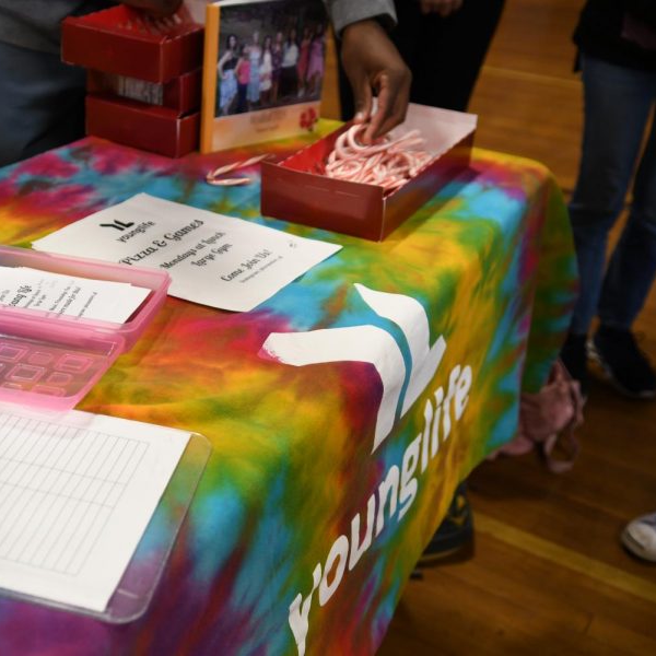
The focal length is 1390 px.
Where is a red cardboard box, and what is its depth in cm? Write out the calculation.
Position in the image: (365, 200)
Edges: (262, 213), (470, 145)
Apparent span = sqrt((470 - 262)^2 + (213 - 145)^2) = 219 px
Physical span: about 19.1 cm
Distance from the camera = focal length * physical span / apparent span = 1390 * 19.1 / 219 = 121.2 cm
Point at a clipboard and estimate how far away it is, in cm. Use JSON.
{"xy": [127, 586], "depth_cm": 76.6}
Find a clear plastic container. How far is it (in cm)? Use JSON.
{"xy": [10, 336], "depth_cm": 98.8}
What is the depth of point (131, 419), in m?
0.90
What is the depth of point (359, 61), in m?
1.39
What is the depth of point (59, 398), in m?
0.89
